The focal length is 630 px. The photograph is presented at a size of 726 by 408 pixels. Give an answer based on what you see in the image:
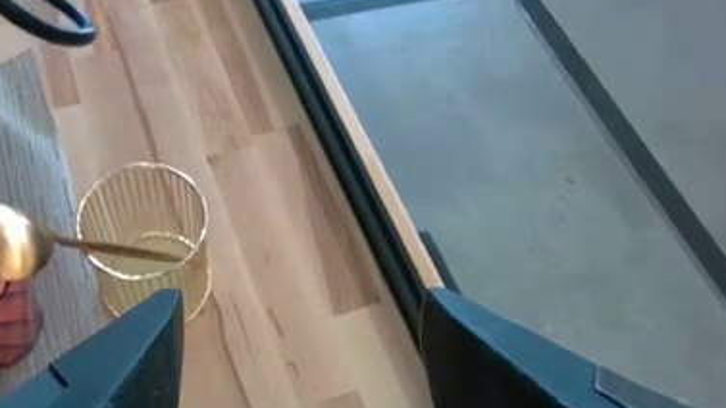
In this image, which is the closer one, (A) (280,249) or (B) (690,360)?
(A) (280,249)

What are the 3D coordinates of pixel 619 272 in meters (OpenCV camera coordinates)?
(0.581, 0.160, 1.551)

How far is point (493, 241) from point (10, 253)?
1327 millimetres

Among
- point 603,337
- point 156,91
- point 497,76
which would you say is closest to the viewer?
point 156,91

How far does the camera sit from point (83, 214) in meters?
0.362

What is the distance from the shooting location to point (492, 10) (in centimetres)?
194.0

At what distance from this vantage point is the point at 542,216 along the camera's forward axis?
158.8 centimetres

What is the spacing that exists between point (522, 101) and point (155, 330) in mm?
1772

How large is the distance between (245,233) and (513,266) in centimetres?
110.8

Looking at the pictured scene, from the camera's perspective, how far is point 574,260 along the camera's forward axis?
1542mm

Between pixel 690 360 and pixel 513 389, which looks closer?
pixel 513 389

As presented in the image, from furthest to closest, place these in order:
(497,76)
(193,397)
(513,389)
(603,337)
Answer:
(497,76)
(603,337)
(193,397)
(513,389)

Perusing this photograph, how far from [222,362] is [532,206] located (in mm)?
1272

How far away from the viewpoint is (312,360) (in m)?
0.448

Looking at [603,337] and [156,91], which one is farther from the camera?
[603,337]

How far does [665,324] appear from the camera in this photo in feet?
4.932

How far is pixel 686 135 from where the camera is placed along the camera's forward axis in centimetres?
182.3

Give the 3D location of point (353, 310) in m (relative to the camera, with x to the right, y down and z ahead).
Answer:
(-0.009, 0.081, 0.476)

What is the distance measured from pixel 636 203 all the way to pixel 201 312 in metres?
1.452

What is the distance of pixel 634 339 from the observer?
1.466m

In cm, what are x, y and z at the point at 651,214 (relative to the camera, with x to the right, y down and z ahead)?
(69.4, 2.8, 165.9)

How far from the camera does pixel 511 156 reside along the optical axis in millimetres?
1665

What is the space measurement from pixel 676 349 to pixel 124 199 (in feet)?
4.614
